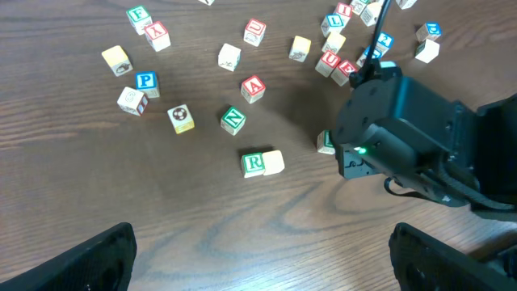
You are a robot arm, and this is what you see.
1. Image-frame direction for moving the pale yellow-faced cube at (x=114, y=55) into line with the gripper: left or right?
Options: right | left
right
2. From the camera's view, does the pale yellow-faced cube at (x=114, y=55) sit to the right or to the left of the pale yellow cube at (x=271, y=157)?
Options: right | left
left
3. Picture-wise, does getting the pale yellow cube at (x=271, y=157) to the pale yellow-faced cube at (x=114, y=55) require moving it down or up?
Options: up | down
up
